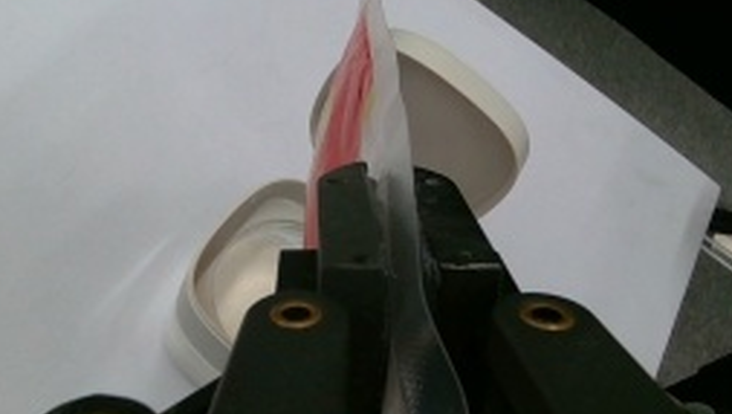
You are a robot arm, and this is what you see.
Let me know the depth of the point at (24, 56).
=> 0.337 meters
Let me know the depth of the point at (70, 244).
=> 0.308 meters
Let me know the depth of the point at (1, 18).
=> 0.340 meters
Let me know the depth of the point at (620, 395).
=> 0.063 meters
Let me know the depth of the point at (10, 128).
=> 0.319 meters
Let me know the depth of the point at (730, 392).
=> 0.544 meters
